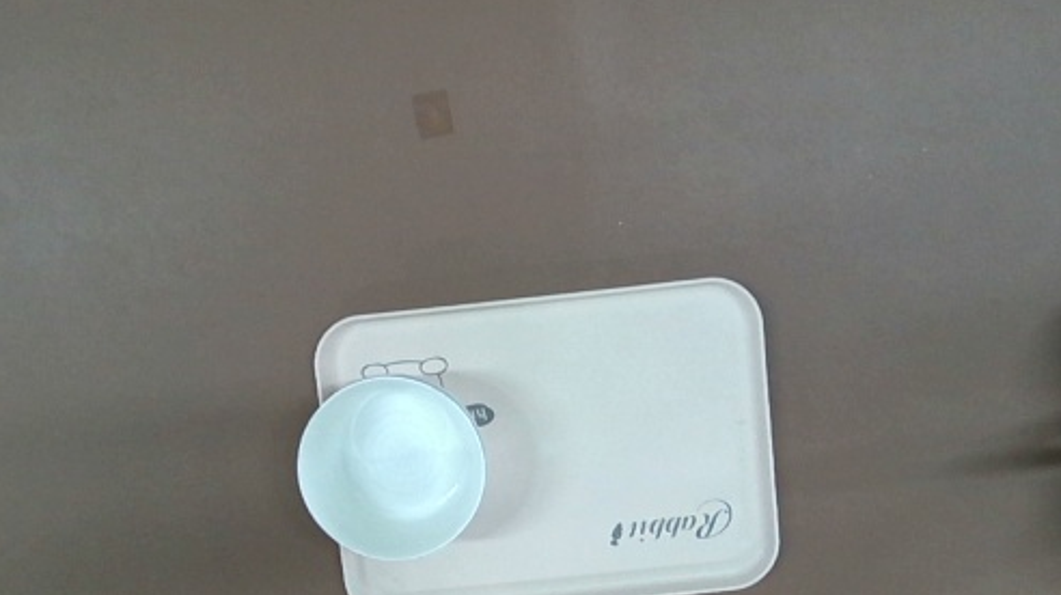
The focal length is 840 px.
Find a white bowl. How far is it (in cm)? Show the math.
Position in the image: (393, 462)
Edge pixels: (298, 468), (484, 468)
Size in pixels = 484 - 298 = 186 px
Actual size ≈ 11.8 cm
Distance = focal length * actual size / size in pixels = 840 * 11.8 / 186 = 53.3 cm
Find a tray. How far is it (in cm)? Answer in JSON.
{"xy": [617, 402], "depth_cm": 57.8}
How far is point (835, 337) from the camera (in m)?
0.573
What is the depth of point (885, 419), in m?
0.579
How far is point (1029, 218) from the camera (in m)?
0.562
